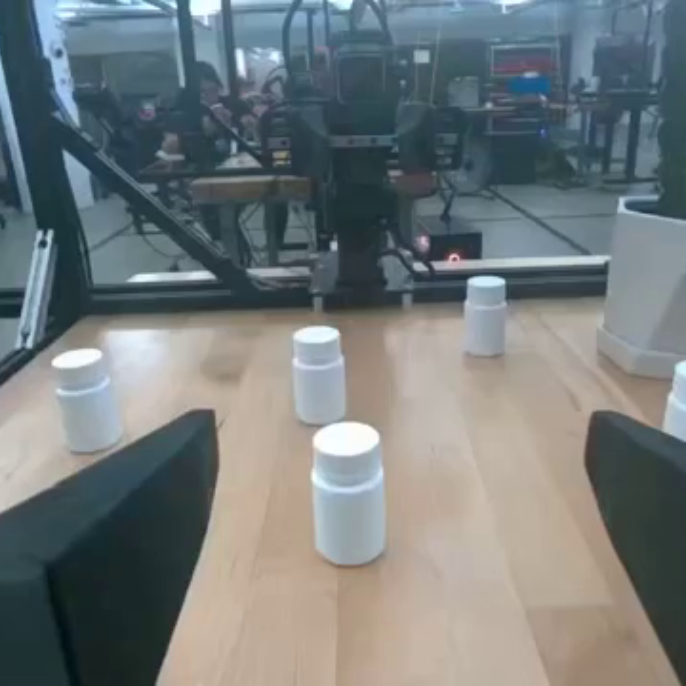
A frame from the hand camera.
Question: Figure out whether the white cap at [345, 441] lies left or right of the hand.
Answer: left

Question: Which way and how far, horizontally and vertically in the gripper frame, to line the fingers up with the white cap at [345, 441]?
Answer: 0.013 m left / 0.111 m down

